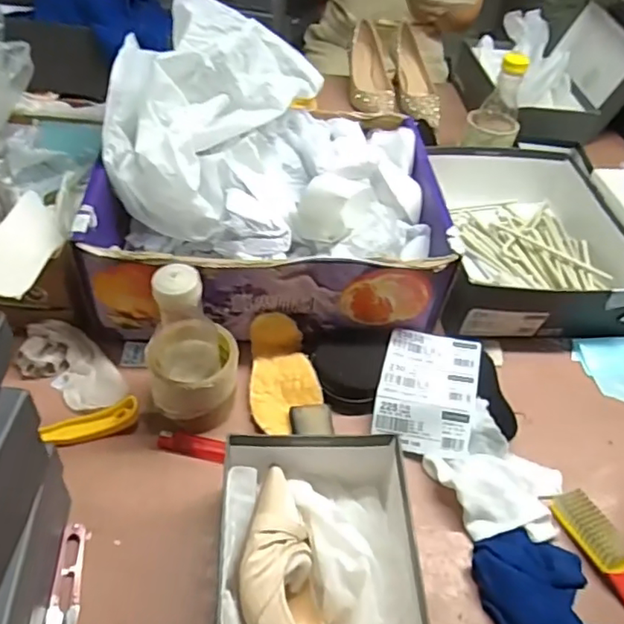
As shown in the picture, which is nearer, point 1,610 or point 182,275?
point 1,610

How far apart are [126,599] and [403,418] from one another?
1.013ft

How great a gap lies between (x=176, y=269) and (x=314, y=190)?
22.9 cm

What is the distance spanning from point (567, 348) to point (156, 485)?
0.509 metres

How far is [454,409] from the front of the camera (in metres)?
0.601

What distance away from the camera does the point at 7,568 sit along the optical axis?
1.354 feet

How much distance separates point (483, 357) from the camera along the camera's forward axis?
66.0cm

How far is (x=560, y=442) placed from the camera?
0.644m

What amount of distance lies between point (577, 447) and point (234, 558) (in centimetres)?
39.6

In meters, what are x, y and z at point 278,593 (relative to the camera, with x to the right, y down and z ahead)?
(-0.024, 0.206, 0.429)

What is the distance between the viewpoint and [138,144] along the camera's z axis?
664mm

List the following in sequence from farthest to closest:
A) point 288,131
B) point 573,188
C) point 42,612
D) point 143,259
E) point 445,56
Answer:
1. point 445,56
2. point 573,188
3. point 288,131
4. point 143,259
5. point 42,612

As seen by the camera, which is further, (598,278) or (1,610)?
(598,278)

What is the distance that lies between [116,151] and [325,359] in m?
0.331

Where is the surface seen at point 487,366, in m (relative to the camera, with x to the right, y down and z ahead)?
(0.196, 0.061, 0.652)

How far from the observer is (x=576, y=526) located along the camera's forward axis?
0.556 meters

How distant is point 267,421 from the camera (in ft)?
2.018

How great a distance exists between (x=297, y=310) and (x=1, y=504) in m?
0.352

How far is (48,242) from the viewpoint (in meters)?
0.617

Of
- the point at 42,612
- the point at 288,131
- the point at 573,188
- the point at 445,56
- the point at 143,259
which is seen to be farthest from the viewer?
the point at 445,56

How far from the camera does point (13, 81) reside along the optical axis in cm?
72.2

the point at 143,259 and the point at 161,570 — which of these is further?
the point at 143,259

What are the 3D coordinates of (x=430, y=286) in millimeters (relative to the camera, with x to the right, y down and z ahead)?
(130, -28, 641)
